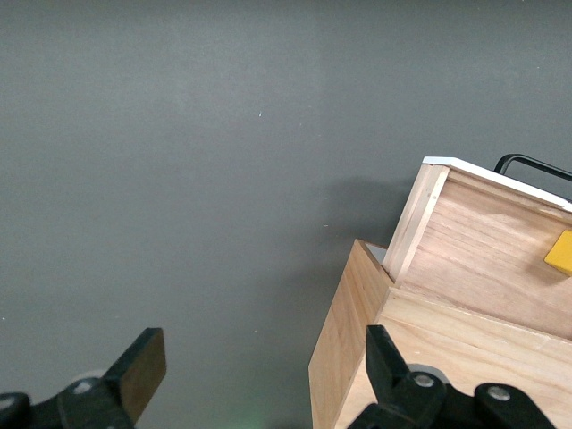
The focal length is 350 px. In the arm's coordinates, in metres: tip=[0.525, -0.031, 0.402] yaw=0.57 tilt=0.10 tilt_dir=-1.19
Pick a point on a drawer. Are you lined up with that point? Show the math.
Drawer: pixel (483, 259)
Where the gripper would land: (287, 209)
Gap right in the image: about 0.256 m
Gap up in the image: about -0.048 m
Image right, in the arm's axes = (cos(yaw), sin(yaw)) = (cos(0.57), sin(0.57)) = (0.842, 0.540)
Image up, in the arm's axes = (-sin(yaw), cos(yaw)) = (-0.540, 0.842)
Move = gap right * image right + gap up * image up = 0.256 * (0.842, 0.540) + (-0.048) * (-0.540, 0.842) = (0.241, 0.098) m
Target = tip + move = (0.525, -0.031) + (0.241, 0.098) = (0.766, 0.067) m
Length of the move = sqrt(0.241^2 + 0.098^2) = 0.260 m
Lined up (within 0.02 m)? 0.260 >= 0.02, so no
